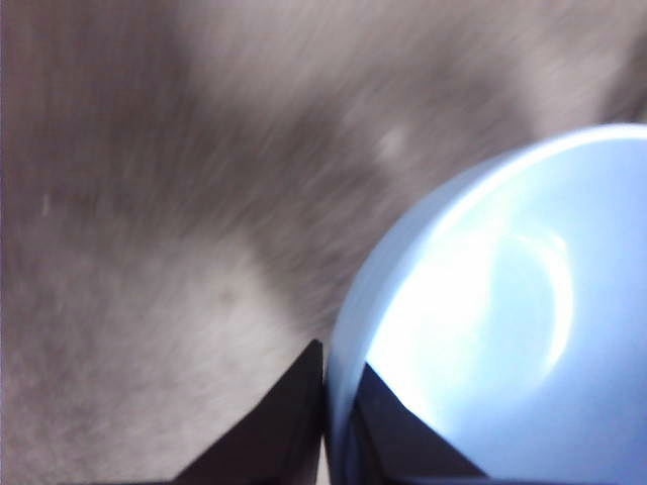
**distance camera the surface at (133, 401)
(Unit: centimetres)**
16.5 centimetres.

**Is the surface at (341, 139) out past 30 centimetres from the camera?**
No.

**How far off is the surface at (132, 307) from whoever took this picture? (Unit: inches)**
6.4 inches.

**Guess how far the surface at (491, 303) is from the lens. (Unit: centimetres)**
16.1 centimetres.

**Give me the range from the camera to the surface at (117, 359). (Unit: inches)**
6.4 inches.

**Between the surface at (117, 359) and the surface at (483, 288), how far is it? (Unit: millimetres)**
130 millimetres.

